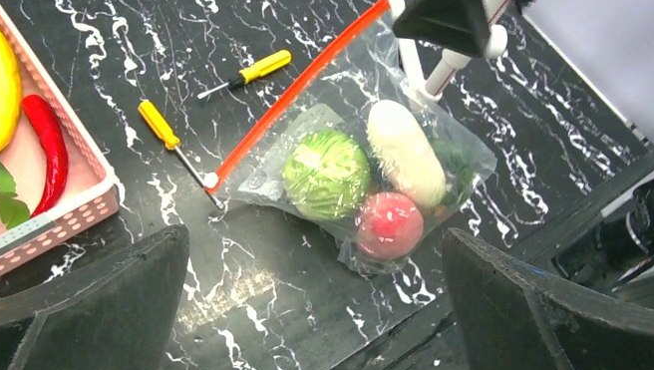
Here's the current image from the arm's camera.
Input: In this picture, how far from the camera is pixel x=479, y=365 (m)?
Output: Approximately 0.119 metres.
Input: In this picture, how far from the camera is pixel x=107, y=47 (m)?
Output: Approximately 0.559 metres.
Input: In this picture, how far from the camera is pixel x=256, y=244 (m)?
Output: Approximately 0.486 metres.
